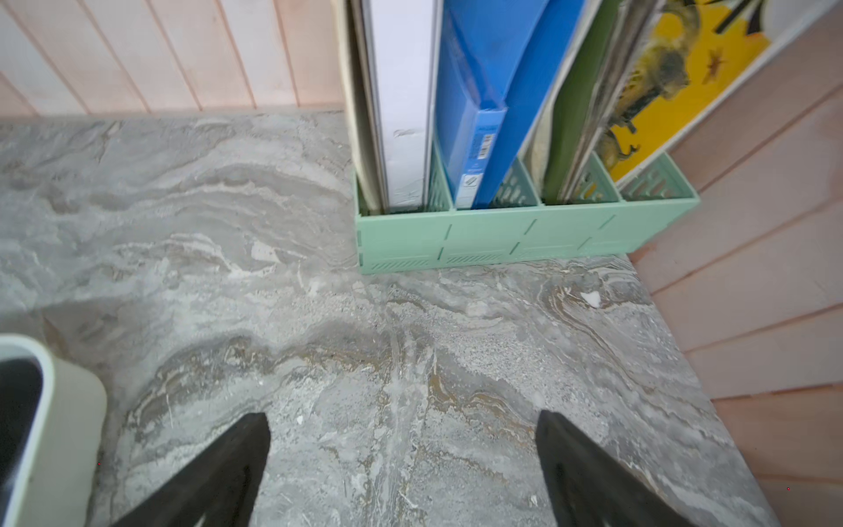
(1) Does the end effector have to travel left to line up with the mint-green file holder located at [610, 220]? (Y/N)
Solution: N
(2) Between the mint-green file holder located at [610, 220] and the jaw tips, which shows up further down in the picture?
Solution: the jaw tips
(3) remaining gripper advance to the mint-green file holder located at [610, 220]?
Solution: ~210 millimetres
